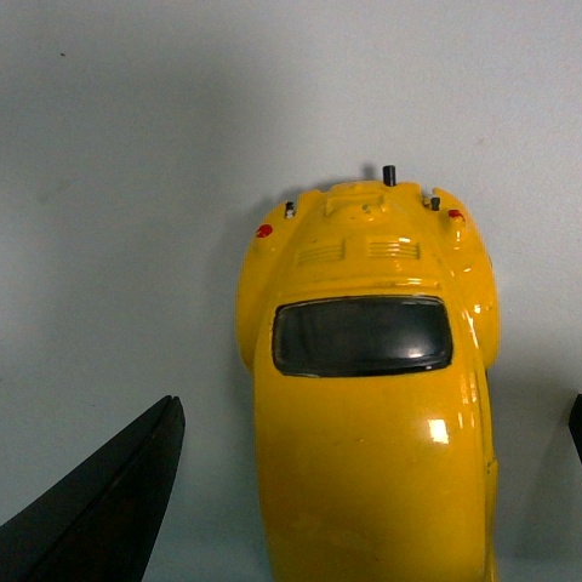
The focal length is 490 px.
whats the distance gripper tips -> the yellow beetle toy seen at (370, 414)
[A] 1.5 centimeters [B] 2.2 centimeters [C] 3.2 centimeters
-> C
